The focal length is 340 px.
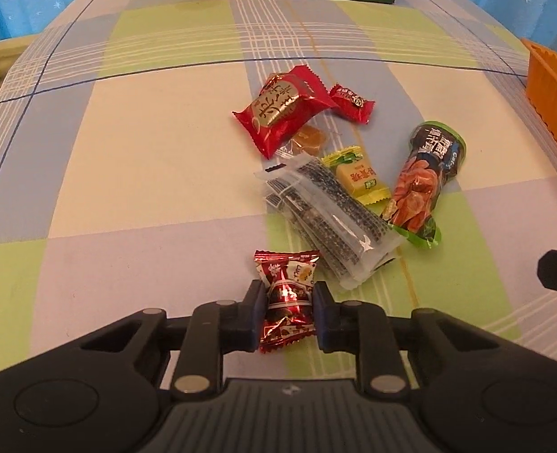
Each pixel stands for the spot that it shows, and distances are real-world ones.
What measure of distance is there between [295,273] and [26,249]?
0.576 feet

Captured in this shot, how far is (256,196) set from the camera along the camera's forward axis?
0.688 feet

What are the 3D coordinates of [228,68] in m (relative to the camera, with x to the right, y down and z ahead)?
(-0.047, -0.143, 0.280)

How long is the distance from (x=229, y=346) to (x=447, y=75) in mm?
357

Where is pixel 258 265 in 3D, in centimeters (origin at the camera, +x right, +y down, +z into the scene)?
(-1.0, 1.9, 16.1)

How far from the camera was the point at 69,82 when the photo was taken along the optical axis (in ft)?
0.87

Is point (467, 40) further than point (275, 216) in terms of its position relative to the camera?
Yes

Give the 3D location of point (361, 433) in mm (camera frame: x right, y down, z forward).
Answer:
(14, 36, 49)

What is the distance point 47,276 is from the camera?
16.9 centimetres

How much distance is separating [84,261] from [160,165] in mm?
83

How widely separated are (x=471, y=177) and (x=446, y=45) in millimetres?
242

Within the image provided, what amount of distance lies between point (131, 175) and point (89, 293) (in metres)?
0.09

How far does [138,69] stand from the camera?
276 millimetres

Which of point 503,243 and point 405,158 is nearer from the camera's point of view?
point 503,243

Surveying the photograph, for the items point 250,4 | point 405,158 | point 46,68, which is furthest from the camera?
point 250,4

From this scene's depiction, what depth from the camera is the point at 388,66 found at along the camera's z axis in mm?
304

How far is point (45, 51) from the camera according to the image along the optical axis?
298mm

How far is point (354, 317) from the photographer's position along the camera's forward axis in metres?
0.10

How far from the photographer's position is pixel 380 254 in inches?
6.68

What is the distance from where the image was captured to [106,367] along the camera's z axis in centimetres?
6.3

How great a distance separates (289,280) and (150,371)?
87mm

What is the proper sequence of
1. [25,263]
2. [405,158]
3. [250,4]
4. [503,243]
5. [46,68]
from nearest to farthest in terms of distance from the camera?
[25,263] < [503,243] < [405,158] < [46,68] < [250,4]

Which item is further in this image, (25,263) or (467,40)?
(467,40)
